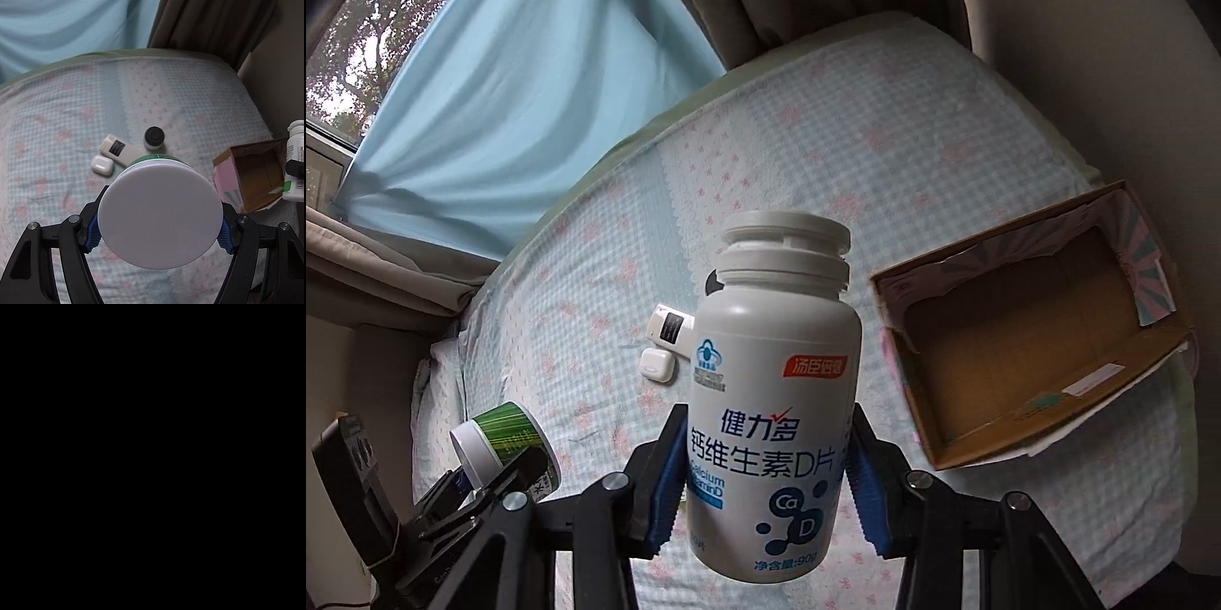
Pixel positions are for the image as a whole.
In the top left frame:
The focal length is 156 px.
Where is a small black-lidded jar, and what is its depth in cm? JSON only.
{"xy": [154, 138], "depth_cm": 37.5}
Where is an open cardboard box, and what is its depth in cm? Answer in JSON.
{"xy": [252, 176], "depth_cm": 43.2}
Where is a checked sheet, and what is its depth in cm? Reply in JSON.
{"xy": [33, 158], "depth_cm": 32.7}
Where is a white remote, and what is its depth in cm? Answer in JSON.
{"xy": [119, 149], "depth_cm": 37.3}
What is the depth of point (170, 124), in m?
0.442
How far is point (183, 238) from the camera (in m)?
0.072
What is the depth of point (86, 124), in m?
0.396
